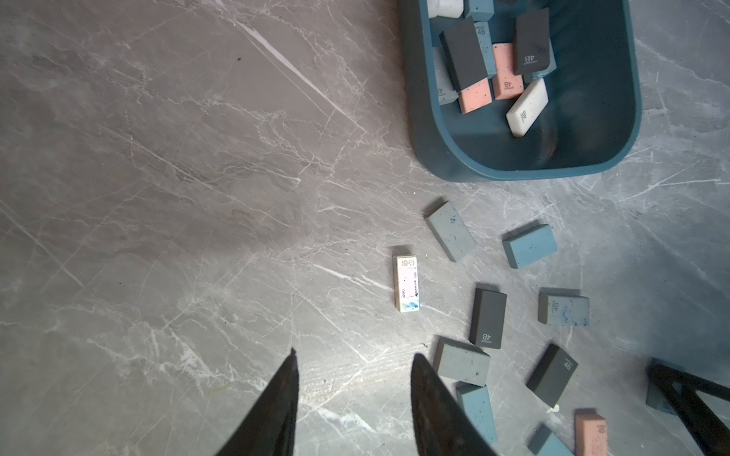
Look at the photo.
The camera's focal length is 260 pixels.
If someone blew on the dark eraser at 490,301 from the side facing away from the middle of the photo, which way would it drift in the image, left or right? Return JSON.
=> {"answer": "left"}
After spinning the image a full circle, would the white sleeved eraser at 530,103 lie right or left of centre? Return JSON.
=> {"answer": "right"}
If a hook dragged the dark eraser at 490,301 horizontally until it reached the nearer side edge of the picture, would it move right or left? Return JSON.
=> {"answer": "right"}
